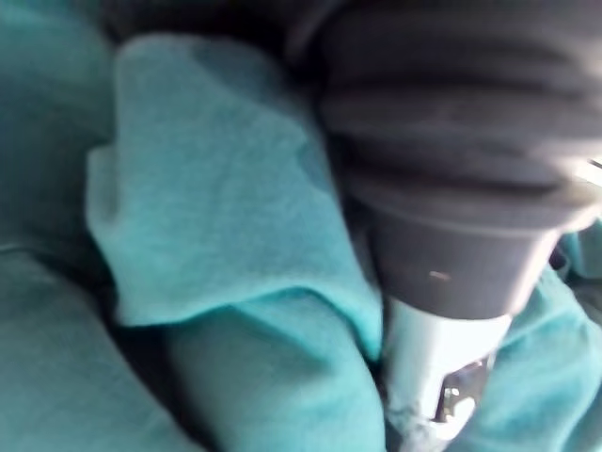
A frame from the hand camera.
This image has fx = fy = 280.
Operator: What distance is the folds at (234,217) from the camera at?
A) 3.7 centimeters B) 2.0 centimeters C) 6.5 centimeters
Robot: C)
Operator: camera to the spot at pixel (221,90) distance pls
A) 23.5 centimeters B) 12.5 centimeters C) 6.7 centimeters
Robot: C)
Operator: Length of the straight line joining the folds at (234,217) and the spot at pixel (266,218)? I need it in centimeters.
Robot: 0.7 centimeters
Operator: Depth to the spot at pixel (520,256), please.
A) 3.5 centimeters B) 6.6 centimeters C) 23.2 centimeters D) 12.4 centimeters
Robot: B)
